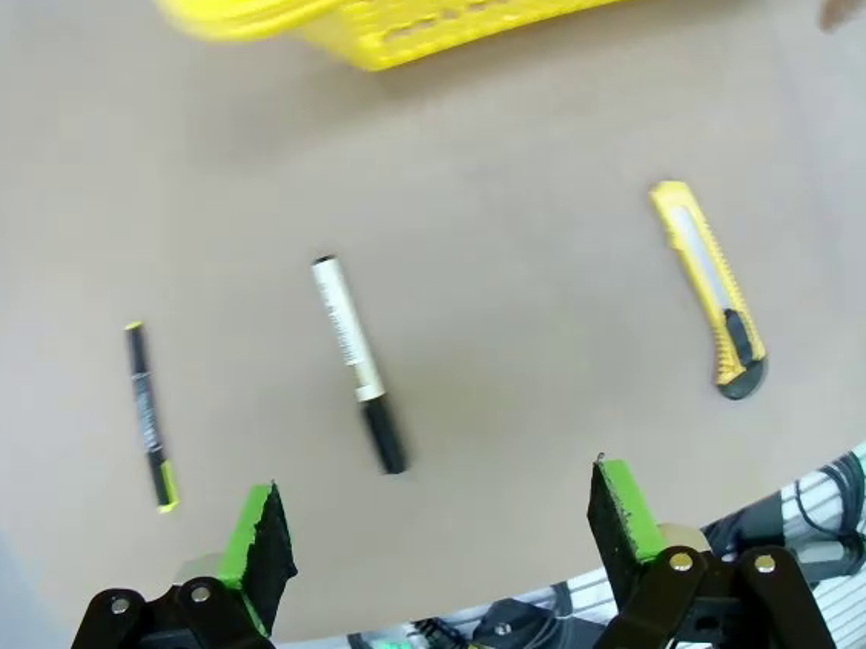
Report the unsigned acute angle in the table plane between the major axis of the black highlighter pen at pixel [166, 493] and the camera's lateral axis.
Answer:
roughly 84 deg
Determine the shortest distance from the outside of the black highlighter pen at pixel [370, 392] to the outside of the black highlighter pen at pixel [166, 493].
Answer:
roughly 12.6 centimeters
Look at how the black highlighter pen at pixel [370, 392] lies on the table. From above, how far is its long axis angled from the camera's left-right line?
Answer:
roughly 71 deg
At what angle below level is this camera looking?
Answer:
roughly 81 deg
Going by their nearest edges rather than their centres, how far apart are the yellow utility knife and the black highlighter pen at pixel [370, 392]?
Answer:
roughly 18.5 centimeters
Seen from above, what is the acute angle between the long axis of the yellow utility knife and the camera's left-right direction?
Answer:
roughly 66 deg
